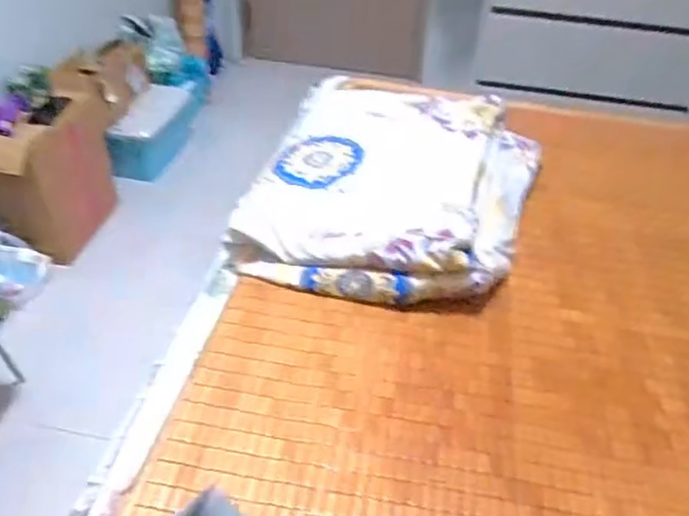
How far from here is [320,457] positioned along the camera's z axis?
2.943 feet

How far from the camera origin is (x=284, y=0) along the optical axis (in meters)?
2.733

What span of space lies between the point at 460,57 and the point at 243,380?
187.0 centimetres

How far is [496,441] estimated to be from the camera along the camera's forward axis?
920 millimetres

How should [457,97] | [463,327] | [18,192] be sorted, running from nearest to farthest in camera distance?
[463,327] < [457,97] < [18,192]

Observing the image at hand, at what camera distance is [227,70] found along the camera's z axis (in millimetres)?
2732

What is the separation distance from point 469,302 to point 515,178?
0.365 metres

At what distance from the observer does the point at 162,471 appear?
863 mm

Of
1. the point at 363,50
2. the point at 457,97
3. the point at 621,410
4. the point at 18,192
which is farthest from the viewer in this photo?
the point at 363,50

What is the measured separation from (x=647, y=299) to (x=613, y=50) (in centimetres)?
133.2

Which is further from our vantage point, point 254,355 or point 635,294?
point 635,294

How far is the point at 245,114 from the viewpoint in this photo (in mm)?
2476

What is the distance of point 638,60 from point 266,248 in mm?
1603

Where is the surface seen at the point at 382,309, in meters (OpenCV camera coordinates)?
(0.068, 0.093, 1.120)

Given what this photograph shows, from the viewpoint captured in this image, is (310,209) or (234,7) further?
(234,7)

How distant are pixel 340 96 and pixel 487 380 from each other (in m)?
0.791

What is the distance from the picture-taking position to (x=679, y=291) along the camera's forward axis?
1115 millimetres

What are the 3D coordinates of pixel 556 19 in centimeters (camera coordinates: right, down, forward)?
(75.9, -85.2, 221.5)

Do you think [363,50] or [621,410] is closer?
[621,410]

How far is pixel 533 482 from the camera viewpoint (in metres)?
0.871

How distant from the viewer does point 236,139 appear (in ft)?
7.573

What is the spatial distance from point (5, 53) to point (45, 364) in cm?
101.6

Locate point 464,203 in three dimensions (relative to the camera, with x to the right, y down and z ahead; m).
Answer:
(0.222, -0.102, 1.154)
